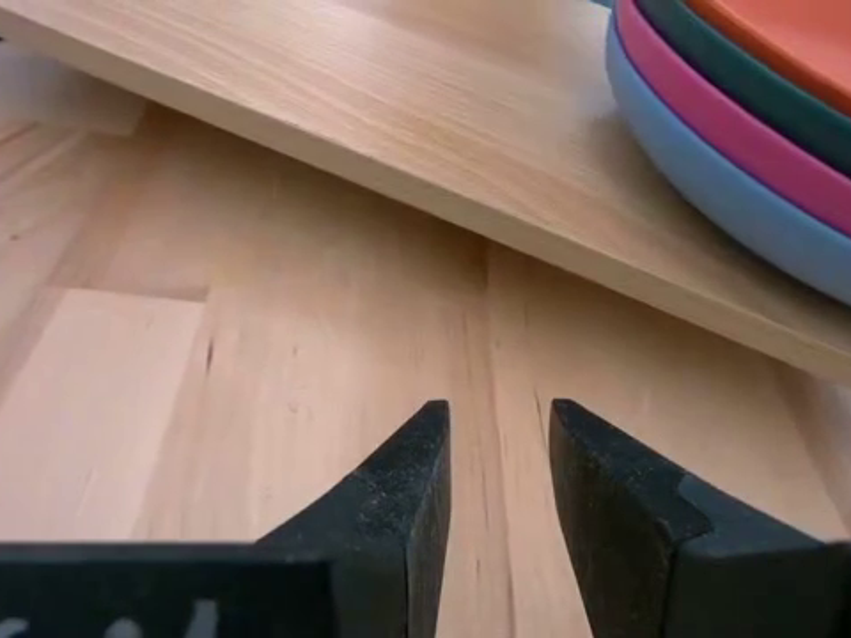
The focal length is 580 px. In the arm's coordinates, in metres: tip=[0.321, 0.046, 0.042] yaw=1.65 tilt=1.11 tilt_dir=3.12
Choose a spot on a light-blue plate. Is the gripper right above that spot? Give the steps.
Light-blue plate: pixel (793, 240)
Spot straight below the gripper: (445, 542)
Error right in the image: about 0.075 m
Error up in the image: about 0.055 m
Image right, in the arm's axes = (cos(yaw), sin(yaw)) = (cos(1.65), sin(1.65)) = (-0.079, 0.997)
Image up, in the arm's axes = (-sin(yaw), cos(yaw)) = (-0.997, -0.079)
Move = error right * image right + error up * image up = 0.075 * (-0.079, 0.997) + 0.055 * (-0.997, -0.079) = (-0.061, 0.070) m
Goal = tip + move = (0.321, 0.046) + (-0.061, 0.070) = (0.260, 0.116) m
Distance to move = sqrt((-0.061)^2 + 0.070^2) = 0.093 m
Lined up (within 0.02 m)? 0.093 >= 0.02, so no
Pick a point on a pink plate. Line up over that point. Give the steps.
Pink plate: pixel (839, 202)
Spot straight below the gripper: (445, 542)
Error right in the image: about 0.074 m
Error up in the image: about 0.051 m
Image right, in the arm's axes = (cos(yaw), sin(yaw)) = (cos(1.65), sin(1.65)) = (-0.079, 0.997)
Image up, in the arm's axes = (-sin(yaw), cos(yaw)) = (-0.997, -0.079)
Move = error right * image right + error up * image up = 0.074 * (-0.079, 0.997) + 0.051 * (-0.997, -0.079) = (-0.057, 0.070) m
Goal = tip + move = (0.321, 0.046) + (-0.057, 0.070) = (0.264, 0.116) m
Distance to move = sqrt((-0.057)^2 + 0.070^2) = 0.090 m
Already lined up (within 0.02 m)? 0.090 >= 0.02, so no
